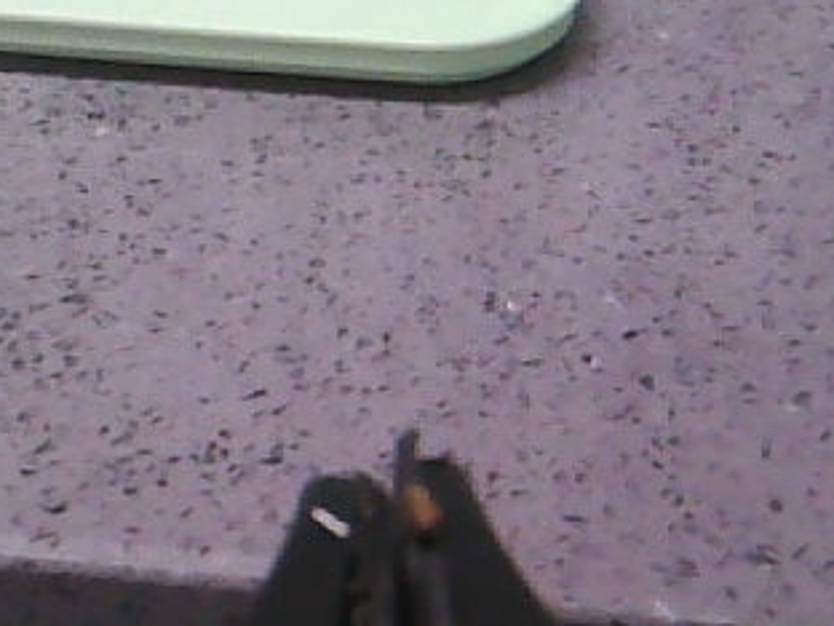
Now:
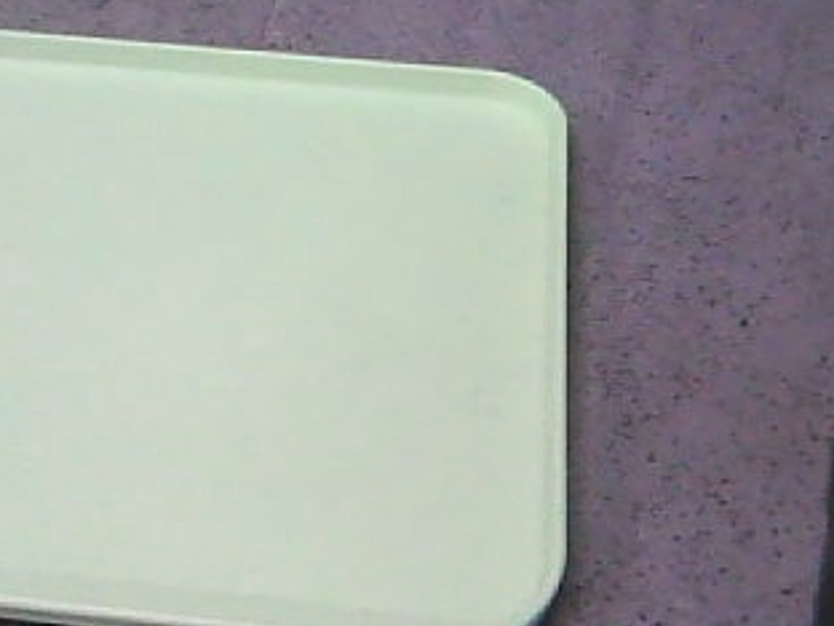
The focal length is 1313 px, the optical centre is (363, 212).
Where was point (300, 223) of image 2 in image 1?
out of view
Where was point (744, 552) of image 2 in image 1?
[785, 21]
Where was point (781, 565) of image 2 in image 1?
[829, 29]
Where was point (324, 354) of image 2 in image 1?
out of view
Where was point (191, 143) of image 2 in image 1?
out of view
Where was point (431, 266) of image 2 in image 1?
out of view
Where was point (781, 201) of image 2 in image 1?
out of view
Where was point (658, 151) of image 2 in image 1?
out of view
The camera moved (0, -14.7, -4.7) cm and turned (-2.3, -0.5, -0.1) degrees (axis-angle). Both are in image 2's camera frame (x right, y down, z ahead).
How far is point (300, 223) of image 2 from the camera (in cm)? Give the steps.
Match in image 1: out of view, so can't triangulate
Depth by eye ≈ 45.3 cm
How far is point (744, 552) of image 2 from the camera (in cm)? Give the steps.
Match in image 1: (785, 21)
Lens distortion: small
With the camera's turn undone = (785, 21) rotated by (2.3, 0.5, 0.1) degrees = (801, -33)
Shift in y = -33 − 552 = -585 px
Pixels from centre = -33 − 212 = -245 px
Depth = (focal length × move down − pixels from centre × move ahead) ÷ shift = (1313 × (-14.7) − (-245) × (-4.7)) ÷ (-585) = (-19301.1 − 1151.5) ÷ (-585) = -20452.6 ÷ (-585) = 35.0 cm
